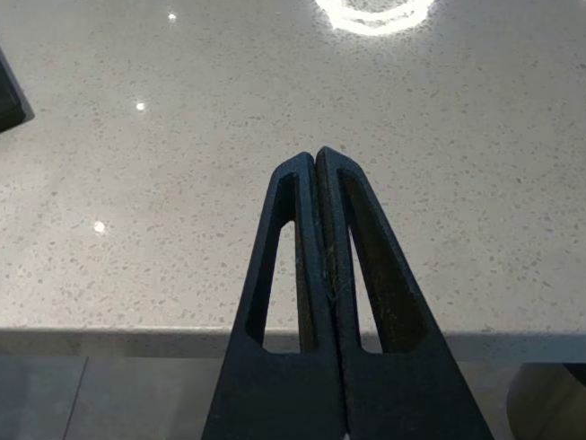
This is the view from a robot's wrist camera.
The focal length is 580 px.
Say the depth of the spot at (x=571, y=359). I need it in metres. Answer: around 0.334 metres
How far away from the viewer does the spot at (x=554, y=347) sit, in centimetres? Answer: around 32.6 centimetres
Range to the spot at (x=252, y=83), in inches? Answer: around 18.3 inches
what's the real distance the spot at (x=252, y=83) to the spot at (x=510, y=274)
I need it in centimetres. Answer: around 24.6 centimetres
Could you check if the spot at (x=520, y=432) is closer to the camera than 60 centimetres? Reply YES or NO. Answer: NO
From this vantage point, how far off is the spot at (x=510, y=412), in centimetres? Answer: around 106.1 centimetres
